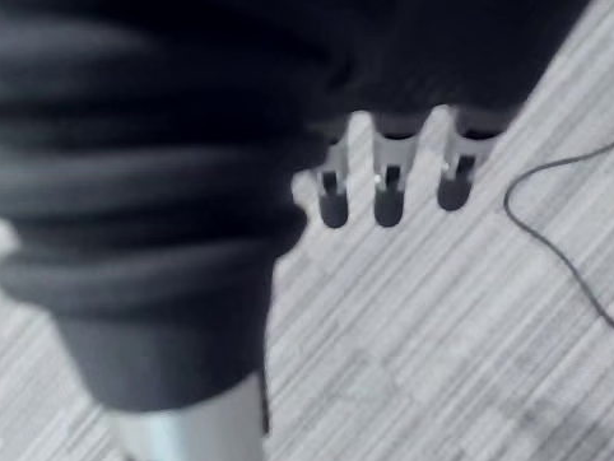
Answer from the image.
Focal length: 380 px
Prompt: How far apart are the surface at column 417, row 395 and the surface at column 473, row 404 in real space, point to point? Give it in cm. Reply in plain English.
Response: The actual distance between the surface at column 417, row 395 and the surface at column 473, row 404 is close to 9.0cm.

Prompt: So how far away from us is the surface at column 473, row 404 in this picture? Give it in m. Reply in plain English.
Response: Looking through the camera, the surface at column 473, row 404 is about 0.570m away.

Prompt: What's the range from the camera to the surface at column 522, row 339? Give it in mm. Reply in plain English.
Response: From where the picture was taken, the surface at column 522, row 339 is about 575mm away.

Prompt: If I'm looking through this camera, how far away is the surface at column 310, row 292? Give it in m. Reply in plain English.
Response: Looking through the camera, the surface at column 310, row 292 is about 0.797m away.

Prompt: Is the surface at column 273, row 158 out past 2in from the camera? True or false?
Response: True

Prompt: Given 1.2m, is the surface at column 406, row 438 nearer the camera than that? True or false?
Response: True

